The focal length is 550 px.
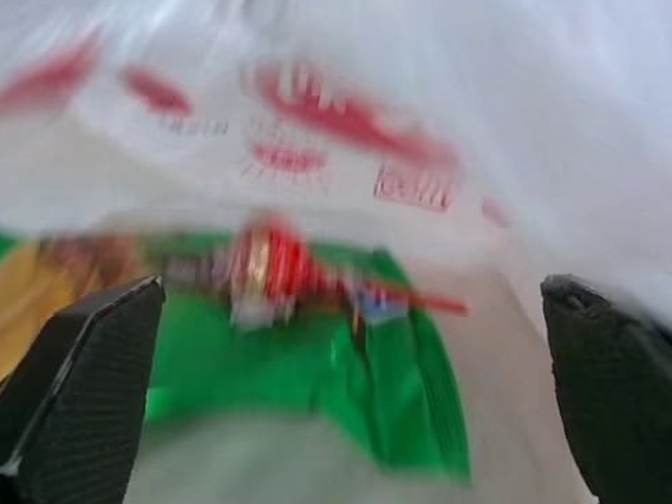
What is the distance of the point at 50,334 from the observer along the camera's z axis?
0.071 metres

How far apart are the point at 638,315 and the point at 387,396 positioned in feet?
0.349

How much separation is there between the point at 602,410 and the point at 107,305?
75 mm

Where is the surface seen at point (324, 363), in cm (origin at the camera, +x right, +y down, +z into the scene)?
(-0.4, 3.7, 18.2)

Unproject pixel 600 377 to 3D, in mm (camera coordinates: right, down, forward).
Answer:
(39, 19, 83)

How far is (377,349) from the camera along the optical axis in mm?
183

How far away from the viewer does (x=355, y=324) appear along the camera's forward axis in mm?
186

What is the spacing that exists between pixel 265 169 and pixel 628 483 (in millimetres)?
171

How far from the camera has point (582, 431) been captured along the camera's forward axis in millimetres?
90

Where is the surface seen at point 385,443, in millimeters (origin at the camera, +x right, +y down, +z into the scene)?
(15, 60, 171)

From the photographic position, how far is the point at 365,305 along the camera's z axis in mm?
189

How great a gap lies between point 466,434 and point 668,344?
10.6 centimetres

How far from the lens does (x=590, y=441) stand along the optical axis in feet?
0.287

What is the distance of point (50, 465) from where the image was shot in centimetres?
5.9

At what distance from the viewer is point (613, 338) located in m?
0.080

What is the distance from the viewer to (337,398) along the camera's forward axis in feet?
0.583

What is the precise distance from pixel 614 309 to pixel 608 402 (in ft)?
0.044
